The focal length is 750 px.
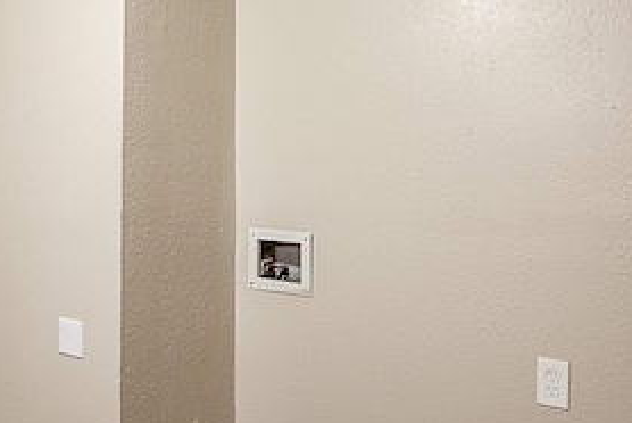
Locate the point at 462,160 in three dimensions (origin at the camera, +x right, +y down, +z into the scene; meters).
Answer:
(0.42, -0.15, 2.25)

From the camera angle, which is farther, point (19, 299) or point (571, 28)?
point (19, 299)

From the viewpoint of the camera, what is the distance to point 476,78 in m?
2.22

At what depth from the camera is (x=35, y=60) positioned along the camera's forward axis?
8.31ft

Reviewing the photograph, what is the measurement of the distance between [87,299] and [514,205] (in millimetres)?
1357

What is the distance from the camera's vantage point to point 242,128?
272cm

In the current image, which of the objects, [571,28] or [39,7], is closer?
[571,28]

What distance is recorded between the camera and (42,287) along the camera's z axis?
255 centimetres

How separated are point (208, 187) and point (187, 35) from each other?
534mm

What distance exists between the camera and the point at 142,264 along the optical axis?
2.38 metres

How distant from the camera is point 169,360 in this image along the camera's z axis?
249cm

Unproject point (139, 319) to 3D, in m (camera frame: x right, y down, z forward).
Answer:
(-0.57, 0.35, 2.38)

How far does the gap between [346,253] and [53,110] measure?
1.11 metres

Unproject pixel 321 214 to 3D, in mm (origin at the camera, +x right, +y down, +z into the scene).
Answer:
(10, 9, 2528)

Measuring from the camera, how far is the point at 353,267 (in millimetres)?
2466

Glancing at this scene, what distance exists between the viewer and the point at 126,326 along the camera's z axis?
7.67 ft

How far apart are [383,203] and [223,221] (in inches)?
24.5

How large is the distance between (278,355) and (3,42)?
1516 mm

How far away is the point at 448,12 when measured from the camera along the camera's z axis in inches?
88.8

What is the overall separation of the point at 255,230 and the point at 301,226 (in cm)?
20
